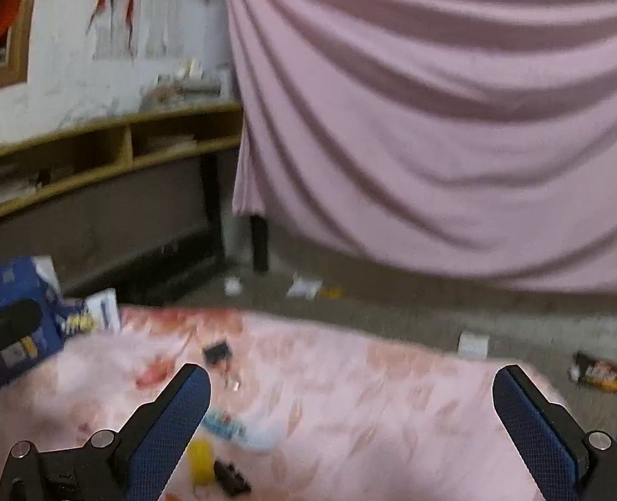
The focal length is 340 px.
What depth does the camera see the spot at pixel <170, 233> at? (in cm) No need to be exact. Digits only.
139
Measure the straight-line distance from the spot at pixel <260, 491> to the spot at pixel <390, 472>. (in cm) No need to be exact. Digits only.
8
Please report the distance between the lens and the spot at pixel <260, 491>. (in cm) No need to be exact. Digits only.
16
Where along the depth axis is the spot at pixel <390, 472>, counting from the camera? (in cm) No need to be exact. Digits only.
17
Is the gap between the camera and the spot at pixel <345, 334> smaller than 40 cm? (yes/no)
Yes
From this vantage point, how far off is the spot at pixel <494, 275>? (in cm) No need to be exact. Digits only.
83
